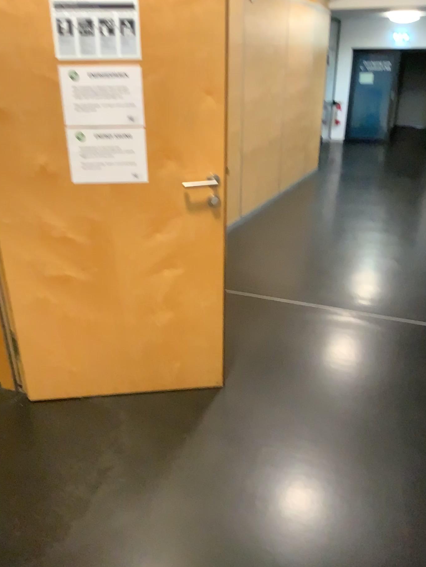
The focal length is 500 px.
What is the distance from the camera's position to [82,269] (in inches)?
83.8

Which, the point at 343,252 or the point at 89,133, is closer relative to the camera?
the point at 89,133

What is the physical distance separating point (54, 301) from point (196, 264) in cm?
65

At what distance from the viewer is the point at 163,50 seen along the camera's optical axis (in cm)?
178

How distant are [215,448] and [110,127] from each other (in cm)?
135

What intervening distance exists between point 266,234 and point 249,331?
6.17 ft

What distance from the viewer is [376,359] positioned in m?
2.62

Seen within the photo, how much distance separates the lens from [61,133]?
1876 mm

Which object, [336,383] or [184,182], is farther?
[336,383]

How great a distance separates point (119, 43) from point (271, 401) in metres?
1.63

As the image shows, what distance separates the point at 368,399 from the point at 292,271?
1548 millimetres

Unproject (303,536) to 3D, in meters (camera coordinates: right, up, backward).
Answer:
(0.31, -0.85, -1.68)

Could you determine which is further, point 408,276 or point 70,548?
point 408,276

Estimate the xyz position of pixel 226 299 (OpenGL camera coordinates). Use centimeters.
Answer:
(9, -10, -325)

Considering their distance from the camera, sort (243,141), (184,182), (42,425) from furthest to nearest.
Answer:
(243,141) > (42,425) > (184,182)

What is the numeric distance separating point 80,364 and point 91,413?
0.24 metres

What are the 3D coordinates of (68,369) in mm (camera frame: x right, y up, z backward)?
(-680, -403, -2338)

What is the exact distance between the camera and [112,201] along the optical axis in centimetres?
201

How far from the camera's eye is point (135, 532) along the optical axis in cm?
170

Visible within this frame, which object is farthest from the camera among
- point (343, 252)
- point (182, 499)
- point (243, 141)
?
point (243, 141)

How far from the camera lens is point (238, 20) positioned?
177 inches

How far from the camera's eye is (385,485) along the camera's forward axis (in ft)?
6.16

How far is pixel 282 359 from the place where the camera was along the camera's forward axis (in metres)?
2.63
